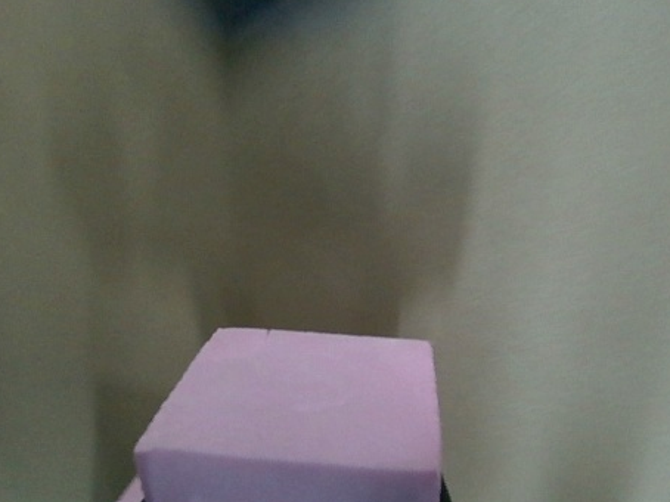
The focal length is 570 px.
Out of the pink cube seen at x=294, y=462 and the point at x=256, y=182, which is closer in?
The pink cube seen at x=294, y=462
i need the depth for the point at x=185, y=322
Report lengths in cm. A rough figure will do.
22 cm
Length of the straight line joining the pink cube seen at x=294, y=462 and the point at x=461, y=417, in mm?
121 mm
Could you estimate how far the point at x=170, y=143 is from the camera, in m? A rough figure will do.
0.21 m
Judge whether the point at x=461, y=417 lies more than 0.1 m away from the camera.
Yes
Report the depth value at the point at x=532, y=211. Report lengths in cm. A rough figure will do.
20 cm
